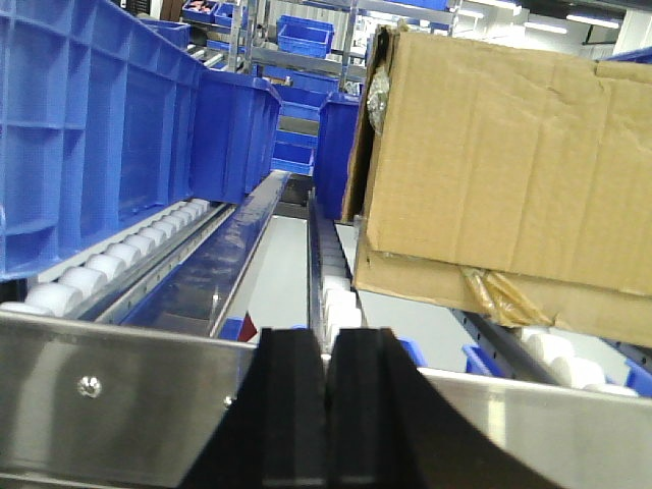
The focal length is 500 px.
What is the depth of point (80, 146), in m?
0.342
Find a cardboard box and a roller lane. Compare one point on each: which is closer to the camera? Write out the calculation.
Cardboard box: pixel (499, 173), depth ≈ 39.4 cm
Roller lane: pixel (154, 239), depth ≈ 50.0 cm
Compare the depths: 39.4 < 50.0
Answer: cardboard box
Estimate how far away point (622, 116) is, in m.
0.383
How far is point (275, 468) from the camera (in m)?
0.069
